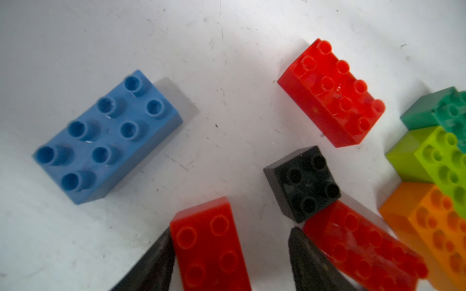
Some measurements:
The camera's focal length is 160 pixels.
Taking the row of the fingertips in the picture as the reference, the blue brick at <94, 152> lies above it.
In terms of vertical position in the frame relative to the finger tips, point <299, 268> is further down.
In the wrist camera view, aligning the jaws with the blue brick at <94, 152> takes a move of 6.2 centimetres left and 5.1 centimetres up.
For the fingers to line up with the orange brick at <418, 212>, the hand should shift 11.4 centimetres right.
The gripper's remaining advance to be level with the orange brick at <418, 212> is 0.9 centimetres.
